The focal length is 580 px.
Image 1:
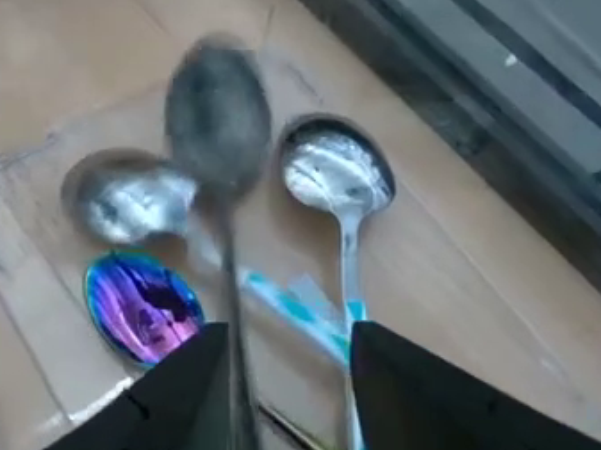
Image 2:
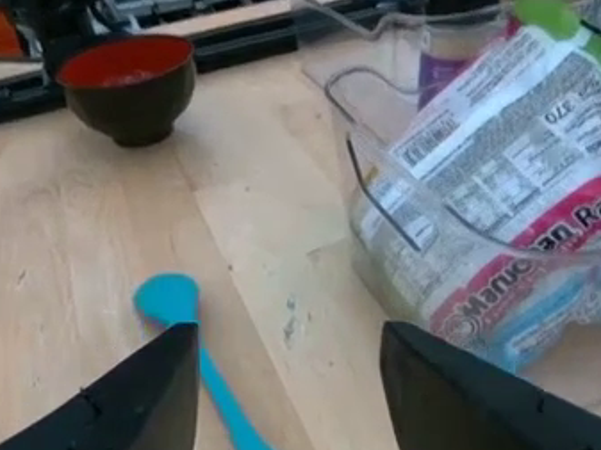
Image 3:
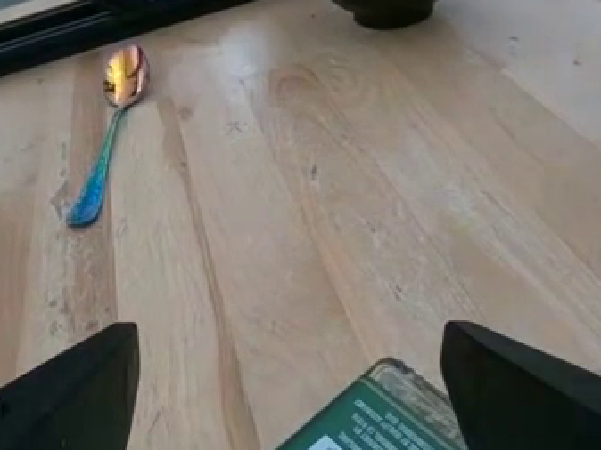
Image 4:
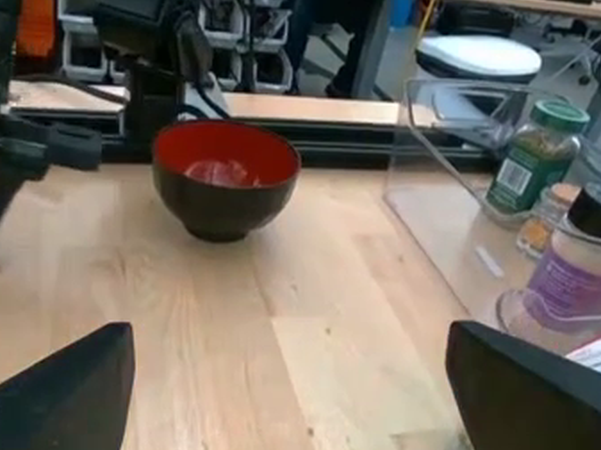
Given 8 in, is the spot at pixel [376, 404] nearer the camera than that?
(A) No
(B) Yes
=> A
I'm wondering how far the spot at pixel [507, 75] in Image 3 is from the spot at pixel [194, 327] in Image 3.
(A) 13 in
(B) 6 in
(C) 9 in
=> C
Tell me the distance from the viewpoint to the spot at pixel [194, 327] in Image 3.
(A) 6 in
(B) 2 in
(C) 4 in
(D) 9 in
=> D
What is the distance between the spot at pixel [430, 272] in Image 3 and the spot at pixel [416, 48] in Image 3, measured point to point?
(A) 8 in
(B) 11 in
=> A
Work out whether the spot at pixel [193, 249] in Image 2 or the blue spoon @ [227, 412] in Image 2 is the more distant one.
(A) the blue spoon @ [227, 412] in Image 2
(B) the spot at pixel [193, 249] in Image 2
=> B
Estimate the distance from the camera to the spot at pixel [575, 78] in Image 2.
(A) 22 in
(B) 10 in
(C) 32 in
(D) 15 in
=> B
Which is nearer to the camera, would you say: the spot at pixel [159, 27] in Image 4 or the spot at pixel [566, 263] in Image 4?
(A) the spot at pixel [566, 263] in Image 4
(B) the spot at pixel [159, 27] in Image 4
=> A
